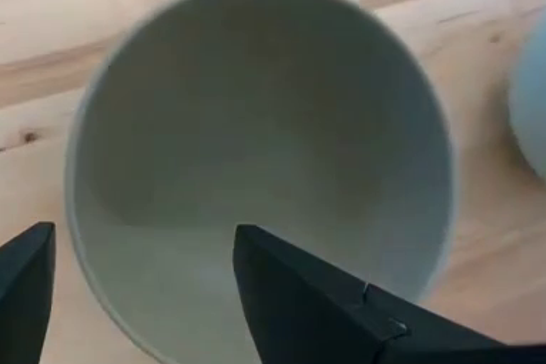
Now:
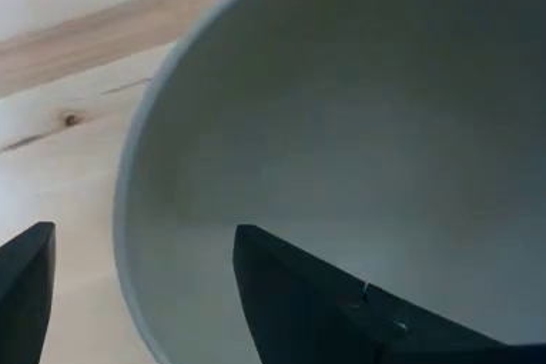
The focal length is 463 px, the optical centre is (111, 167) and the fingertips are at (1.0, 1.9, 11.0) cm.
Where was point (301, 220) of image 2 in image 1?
[212, 220]
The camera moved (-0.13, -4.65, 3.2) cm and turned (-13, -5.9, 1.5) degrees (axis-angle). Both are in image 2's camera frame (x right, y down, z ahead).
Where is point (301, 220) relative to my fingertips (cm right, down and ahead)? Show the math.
Match in image 1: (212, 220)
Lens distortion: small
Corrected for the turn = (212, 220) rotated by (13, 5.9, -1.5) degrees = (264, 111)
Shift in y = 111 − 220 = -109 px
Pixels from centre = 111 − 167 = -56 px
Depth = (focal length × move down − pixels from centre × move ahead) / shift = (463 × (-4.65) − (-56) × 3.2) / (-109) = (-2152.95 − (-179.2)) / (-109) = -1973.75 / (-109) = 18.1 cm
Right of the camera = (x − centre x) × depth / focal length = (301 − 111) × 18.1 / 463 = 7.4 cm
Down from the camera = (y − centre y) × depth / focal length = (220 − 167) × 18.1 / 463 = 2.1 cm
Offset = (right, down, depth) − fingertips = (7.4, 2.1, 18.1) − (1.0, 1.9, 11.0) = (6.4, 0.2, 7.1) cm
Between the fingers? no
